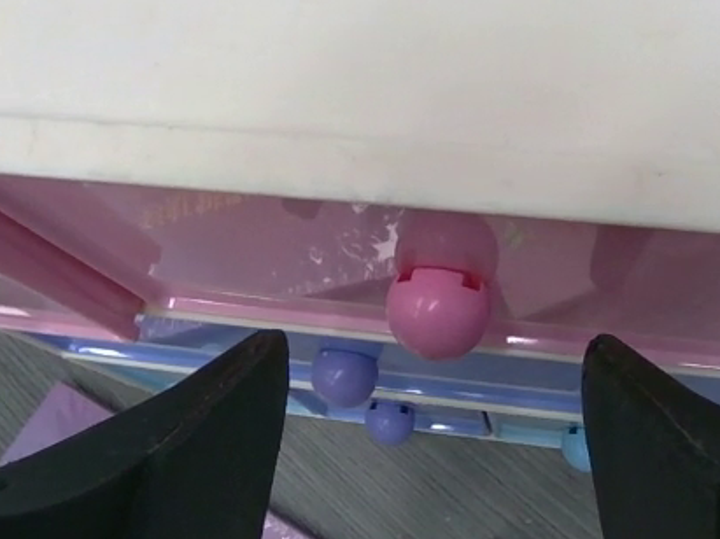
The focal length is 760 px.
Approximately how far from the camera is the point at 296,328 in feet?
0.551

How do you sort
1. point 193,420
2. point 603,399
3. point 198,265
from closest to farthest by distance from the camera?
1. point 193,420
2. point 603,399
3. point 198,265

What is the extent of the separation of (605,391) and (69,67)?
0.099m

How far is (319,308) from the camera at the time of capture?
0.162 m

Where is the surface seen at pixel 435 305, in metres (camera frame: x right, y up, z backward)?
(0.013, -0.006, -0.128)

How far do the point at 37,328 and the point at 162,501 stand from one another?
10.9 centimetres

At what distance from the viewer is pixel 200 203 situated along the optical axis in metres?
0.113

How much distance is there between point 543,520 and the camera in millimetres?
304

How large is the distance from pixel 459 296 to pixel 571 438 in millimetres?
171

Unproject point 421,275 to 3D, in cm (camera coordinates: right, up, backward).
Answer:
(1.1, -0.1, -13.0)

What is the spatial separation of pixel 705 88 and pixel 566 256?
3.0 cm

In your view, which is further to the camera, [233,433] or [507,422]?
[507,422]

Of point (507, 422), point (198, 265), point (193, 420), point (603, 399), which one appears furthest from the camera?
point (507, 422)

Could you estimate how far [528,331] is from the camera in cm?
15.7

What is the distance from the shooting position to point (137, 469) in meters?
0.083

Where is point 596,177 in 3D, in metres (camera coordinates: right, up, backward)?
(0.031, 0.012, -0.096)

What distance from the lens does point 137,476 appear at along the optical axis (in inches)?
3.20

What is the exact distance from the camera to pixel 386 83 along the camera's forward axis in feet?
0.356

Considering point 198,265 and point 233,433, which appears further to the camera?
point 198,265

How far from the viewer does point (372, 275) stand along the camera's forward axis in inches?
5.38

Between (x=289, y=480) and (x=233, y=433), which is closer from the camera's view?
(x=233, y=433)

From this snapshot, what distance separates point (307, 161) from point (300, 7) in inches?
1.09

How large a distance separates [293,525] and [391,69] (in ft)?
0.828
